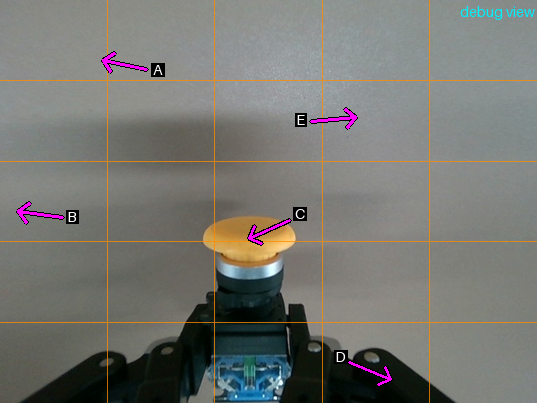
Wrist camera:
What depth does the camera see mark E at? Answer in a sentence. Its depth is about 198 millimeters.
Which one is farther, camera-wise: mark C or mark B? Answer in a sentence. Mark B is the more distant one.
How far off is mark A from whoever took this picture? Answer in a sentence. It's about 181 millimeters away.
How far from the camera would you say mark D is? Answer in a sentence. Its depth is about 96 millimeters.
